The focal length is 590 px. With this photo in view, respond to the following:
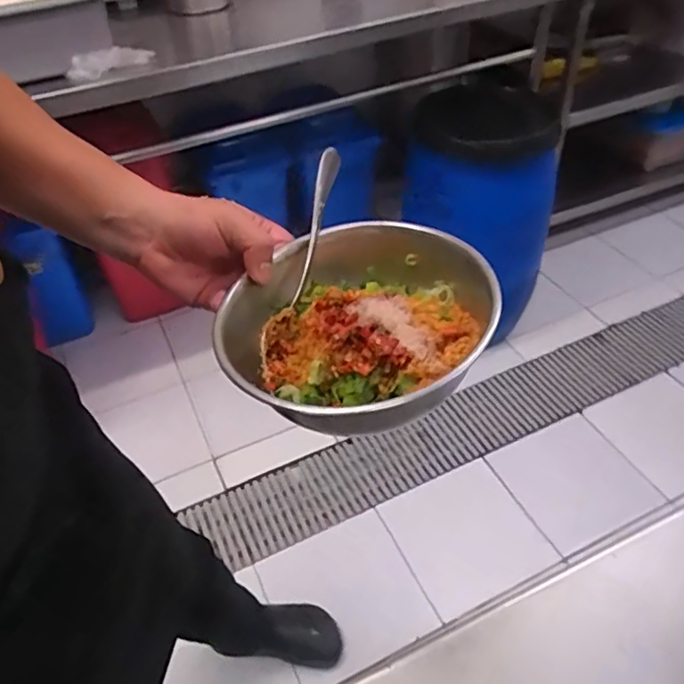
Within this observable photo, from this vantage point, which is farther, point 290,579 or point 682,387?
point 682,387

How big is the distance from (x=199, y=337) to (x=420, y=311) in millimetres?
1542

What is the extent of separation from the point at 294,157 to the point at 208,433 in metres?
0.803

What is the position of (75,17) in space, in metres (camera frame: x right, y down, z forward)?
(-0.464, -0.564, 1.025)

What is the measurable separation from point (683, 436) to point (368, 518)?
793 millimetres

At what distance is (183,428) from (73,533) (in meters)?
1.027

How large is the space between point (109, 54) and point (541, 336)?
1.341 meters

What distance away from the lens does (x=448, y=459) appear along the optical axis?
1.451 m

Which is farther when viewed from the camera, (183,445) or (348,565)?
(183,445)

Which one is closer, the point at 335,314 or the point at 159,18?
the point at 335,314

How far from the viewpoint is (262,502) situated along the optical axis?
138.6 cm

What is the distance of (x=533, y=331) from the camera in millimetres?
1781

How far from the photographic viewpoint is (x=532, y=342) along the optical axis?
172.1cm

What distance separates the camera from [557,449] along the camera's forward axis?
1.429 meters

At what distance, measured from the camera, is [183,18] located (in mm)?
1331

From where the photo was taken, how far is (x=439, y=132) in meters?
1.505

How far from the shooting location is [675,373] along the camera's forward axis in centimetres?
156.7

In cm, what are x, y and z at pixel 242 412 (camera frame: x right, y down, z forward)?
(-26.1, 18.6, 155.1)

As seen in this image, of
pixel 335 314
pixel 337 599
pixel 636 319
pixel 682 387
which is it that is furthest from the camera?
pixel 636 319

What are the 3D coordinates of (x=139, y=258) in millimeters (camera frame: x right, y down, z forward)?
(-144, -59, 420)

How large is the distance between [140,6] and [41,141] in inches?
46.02

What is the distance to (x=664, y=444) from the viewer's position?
4.669ft

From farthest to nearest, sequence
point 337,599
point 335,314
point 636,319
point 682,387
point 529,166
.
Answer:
point 636,319 > point 682,387 > point 529,166 > point 337,599 > point 335,314
